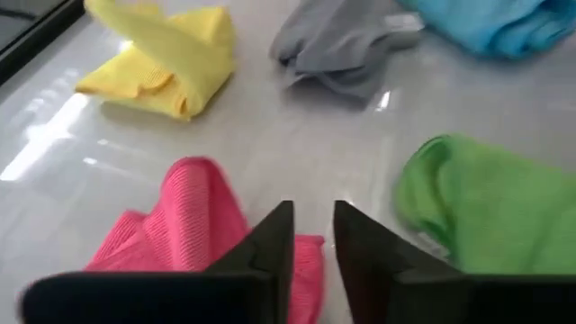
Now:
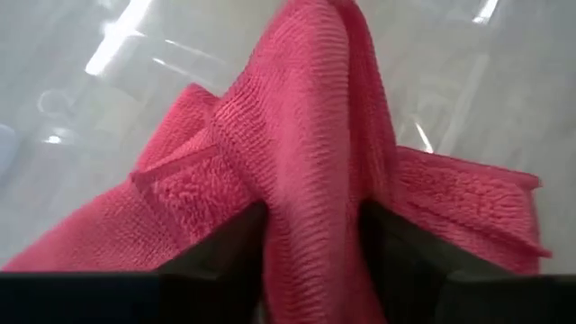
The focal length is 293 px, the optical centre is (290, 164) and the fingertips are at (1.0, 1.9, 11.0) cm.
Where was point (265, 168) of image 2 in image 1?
[168, 253]
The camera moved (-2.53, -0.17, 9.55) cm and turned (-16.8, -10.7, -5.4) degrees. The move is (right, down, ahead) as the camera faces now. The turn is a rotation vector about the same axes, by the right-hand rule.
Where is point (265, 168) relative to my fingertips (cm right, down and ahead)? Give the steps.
Same point in image 1: (168, 253)
Lens distortion: too large to triangulate
Depth by eye: about 9.3 cm
Right of the camera = (x - centre x) * depth / focal length = (265 - 290) * 9.3 / 293 = -0.8 cm
Down from the camera = (y - centre y) * depth / focal length = (168 - 164) * 9.3 / 293 = 0.1 cm
Offset = (right, down, depth) - fingertips = (-0.8, 0.1, 9.3) - (1.0, 1.9, 11.0) = (-1.8, -1.8, -1.7) cm
Would the fingertips close on that exact spot? no
